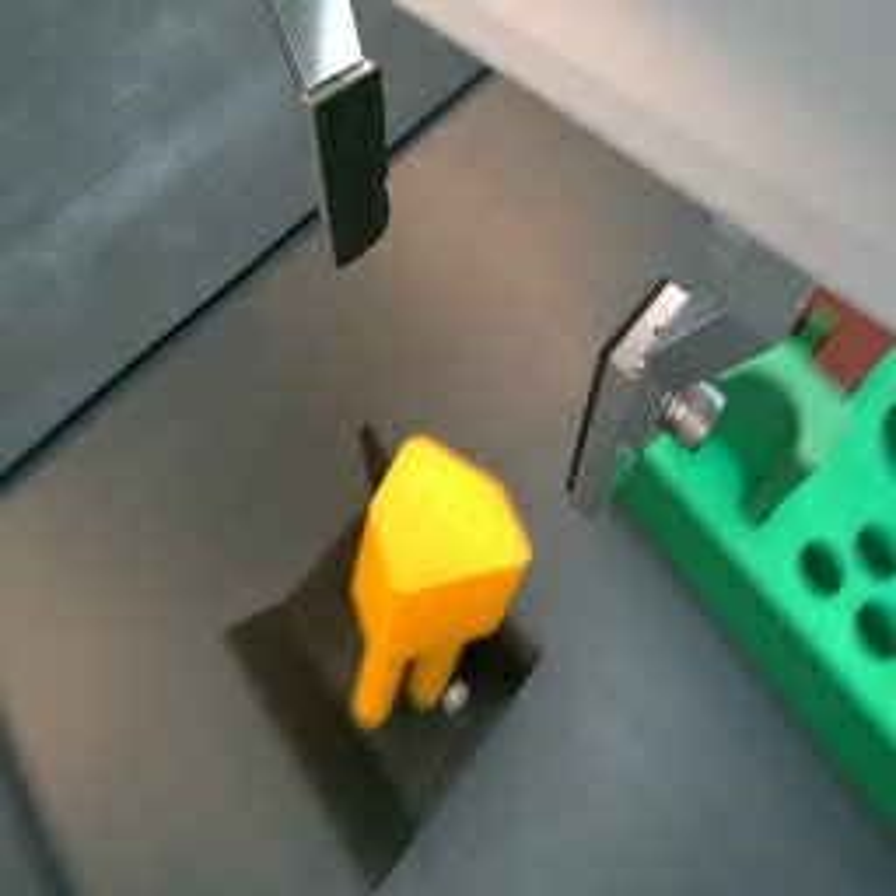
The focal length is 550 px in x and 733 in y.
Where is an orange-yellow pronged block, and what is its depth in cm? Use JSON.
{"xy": [442, 554], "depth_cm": 21.4}
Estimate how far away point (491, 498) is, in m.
0.240
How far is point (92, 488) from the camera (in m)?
0.345
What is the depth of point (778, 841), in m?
0.279
